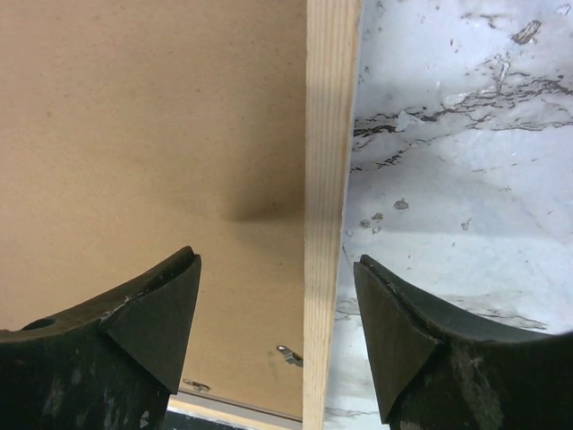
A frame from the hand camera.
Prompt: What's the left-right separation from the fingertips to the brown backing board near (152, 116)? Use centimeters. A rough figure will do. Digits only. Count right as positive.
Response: -5

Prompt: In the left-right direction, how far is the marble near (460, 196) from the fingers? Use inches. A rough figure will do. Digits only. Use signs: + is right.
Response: 3

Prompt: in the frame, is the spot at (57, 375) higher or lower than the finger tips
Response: Lower

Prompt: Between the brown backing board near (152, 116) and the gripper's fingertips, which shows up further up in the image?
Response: The brown backing board near (152, 116)

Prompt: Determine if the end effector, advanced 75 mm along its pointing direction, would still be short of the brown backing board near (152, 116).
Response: No

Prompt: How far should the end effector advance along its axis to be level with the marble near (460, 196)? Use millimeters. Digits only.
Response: 17

